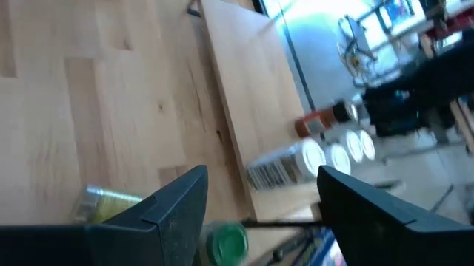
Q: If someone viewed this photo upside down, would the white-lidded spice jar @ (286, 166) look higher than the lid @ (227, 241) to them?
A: No.
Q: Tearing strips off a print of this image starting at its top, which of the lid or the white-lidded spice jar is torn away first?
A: The white-lidded spice jar.
